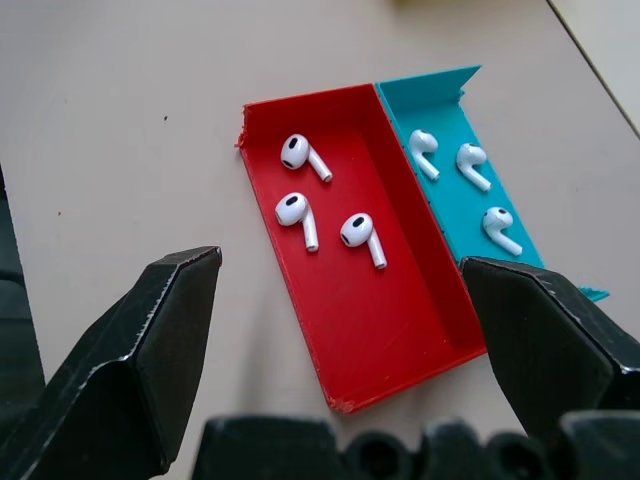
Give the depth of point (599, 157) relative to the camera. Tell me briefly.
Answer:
Maybe 26.6 cm.
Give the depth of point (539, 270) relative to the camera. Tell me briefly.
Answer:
Maybe 7.8 cm.
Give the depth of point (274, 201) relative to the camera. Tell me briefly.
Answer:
Maybe 21.0 cm.
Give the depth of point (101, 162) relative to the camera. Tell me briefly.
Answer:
Maybe 20.3 cm.
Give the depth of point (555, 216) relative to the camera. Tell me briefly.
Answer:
Maybe 24.1 cm.
